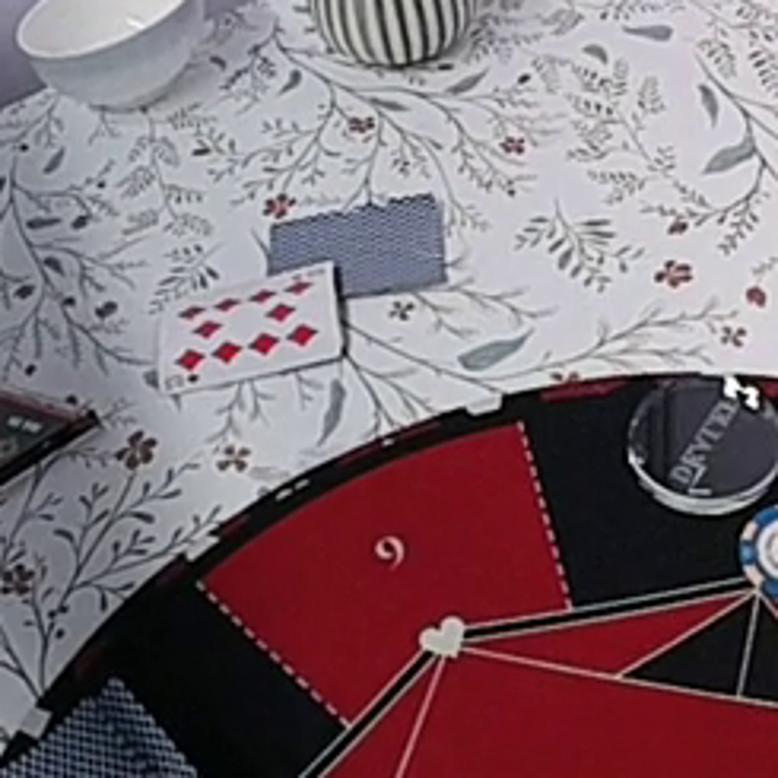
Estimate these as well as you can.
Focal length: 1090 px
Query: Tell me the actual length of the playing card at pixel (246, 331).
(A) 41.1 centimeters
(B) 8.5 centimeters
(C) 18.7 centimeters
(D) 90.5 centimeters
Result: B
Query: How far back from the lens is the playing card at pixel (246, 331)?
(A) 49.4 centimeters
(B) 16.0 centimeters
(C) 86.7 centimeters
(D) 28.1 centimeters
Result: A
